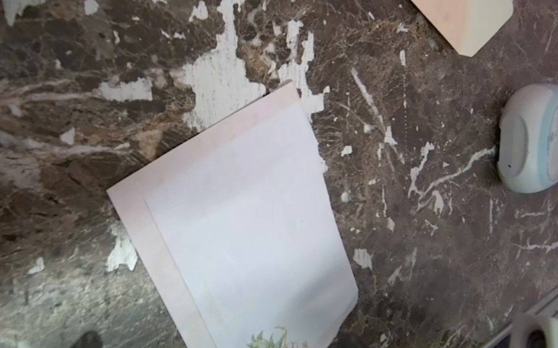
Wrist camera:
<question>Looking at this photo, what's the depth of pixel [248, 102] (m)?</question>
<answer>It's about 0.174m away.</answer>
<question>How much distance lies between the pale clock seen at [537, 137] and pixel [248, 102], point to point (m)?</question>
<answer>My estimate is 0.314m.</answer>
<question>Work out how far pixel [439, 227] is from pixel [60, 311]. (in m)</question>
<answer>About 0.314m apart.</answer>
<question>Is it the pale clock seen at [537, 137] or pixel [426, 181] that's farther from the camera?</question>
<answer>That's the pale clock seen at [537, 137].</answer>
<question>Is pixel [388, 61] less than 0.6m away from where the picture was taken?</question>
<answer>Yes.</answer>
<question>How far away does pixel [439, 227] sit from the point where this was shot (m)?</question>
<answer>Maybe 0.329m.</answer>
